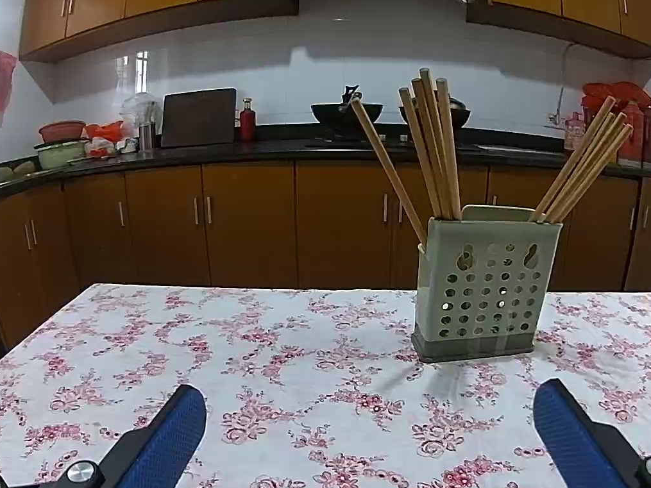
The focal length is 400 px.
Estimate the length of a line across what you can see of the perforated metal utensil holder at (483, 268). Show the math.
True size ≈ 15.7 cm
Edges: (479, 357), (492, 206)
Apparent size = √((492 − 479)² + (357 − 206)²) = 152 px
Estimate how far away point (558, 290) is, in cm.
169.3
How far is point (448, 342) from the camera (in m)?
0.384
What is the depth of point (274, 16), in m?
1.723
